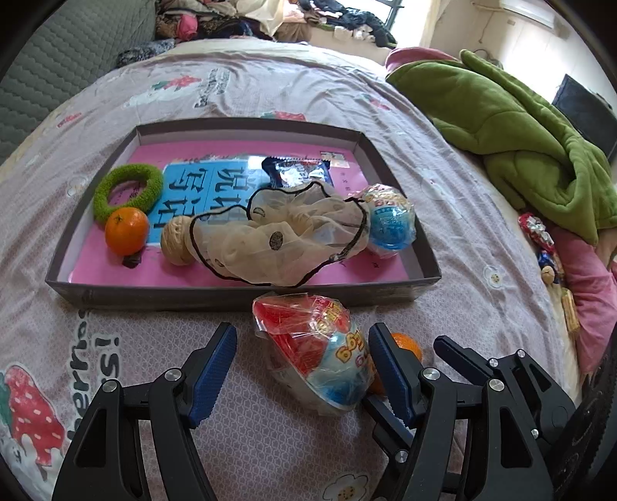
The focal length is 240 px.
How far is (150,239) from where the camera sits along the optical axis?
6.41 inches

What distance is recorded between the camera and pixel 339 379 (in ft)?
0.317

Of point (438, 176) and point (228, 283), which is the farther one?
point (438, 176)

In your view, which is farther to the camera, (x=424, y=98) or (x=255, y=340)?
(x=424, y=98)

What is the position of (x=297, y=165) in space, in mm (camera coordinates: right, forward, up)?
(-6, 204, 90)

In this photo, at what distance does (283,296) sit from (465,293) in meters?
0.188

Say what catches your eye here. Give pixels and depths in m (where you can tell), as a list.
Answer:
- sheer cream cloth (285, 239): 0.113 m
- blue wrapped ball (390, 227): 0.158 m
- wrapped red-and-blue toy egg (316, 347): 0.098 m
- green ring (127, 189)
- green blanket (521, 154)
- grey box (239, 297): 0.131 m

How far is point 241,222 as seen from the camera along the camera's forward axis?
0.462 ft

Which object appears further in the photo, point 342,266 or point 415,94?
point 415,94

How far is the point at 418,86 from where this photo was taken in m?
0.498

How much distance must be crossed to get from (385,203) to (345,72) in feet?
2.278

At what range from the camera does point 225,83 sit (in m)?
0.360

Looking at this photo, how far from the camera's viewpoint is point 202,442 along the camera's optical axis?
0.097 m

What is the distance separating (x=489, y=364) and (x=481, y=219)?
9.75 inches

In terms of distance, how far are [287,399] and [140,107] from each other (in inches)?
18.78

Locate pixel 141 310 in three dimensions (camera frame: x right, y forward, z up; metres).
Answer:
(-0.110, 0.131, -0.031)

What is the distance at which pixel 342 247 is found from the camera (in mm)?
115

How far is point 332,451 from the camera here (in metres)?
0.108
